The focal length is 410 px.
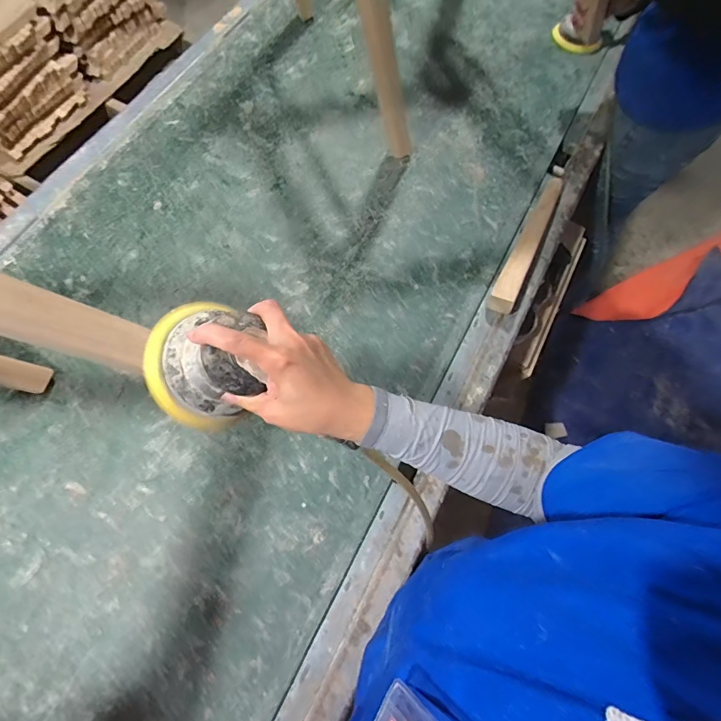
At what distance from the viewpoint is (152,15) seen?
1.942 metres

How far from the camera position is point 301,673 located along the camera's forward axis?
0.560m

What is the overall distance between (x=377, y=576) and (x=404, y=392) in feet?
0.926

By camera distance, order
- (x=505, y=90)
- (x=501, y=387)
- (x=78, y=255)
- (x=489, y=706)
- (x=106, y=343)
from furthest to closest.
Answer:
(x=501, y=387)
(x=505, y=90)
(x=78, y=255)
(x=106, y=343)
(x=489, y=706)

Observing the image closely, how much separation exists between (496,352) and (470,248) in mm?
216

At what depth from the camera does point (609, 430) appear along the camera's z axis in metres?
1.579

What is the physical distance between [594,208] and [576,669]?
1.121 m

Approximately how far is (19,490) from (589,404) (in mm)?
1666

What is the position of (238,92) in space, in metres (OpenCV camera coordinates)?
(-0.280, -0.615, 0.944)

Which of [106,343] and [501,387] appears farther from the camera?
[501,387]

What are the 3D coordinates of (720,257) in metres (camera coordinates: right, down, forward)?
(1.560, -0.445, 1.784)

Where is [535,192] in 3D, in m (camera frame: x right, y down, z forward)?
(0.358, -0.346, 0.846)

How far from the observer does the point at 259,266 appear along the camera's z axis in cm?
76.6

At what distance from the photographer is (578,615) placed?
0.664ft

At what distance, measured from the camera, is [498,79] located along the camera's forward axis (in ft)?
3.276

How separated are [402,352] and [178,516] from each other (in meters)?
0.435

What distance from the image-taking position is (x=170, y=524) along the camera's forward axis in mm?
610

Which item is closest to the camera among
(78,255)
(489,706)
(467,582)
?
(489,706)

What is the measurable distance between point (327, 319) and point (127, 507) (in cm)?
42.8

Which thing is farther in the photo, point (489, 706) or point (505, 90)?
point (505, 90)

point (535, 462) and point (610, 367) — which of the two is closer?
point (535, 462)

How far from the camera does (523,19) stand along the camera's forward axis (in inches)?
42.67

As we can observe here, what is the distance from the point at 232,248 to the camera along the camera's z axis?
0.778 metres
